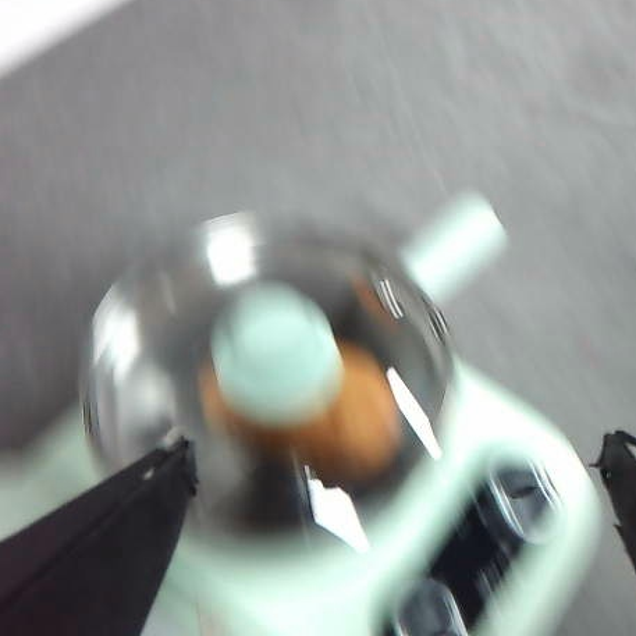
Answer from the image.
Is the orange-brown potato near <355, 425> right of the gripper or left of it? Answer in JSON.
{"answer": "left"}

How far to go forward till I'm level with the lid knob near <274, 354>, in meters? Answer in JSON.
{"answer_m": 0.107}

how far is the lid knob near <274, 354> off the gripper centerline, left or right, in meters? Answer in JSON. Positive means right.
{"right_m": -0.047}

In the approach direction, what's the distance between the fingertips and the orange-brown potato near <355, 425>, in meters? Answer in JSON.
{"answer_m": 0.132}

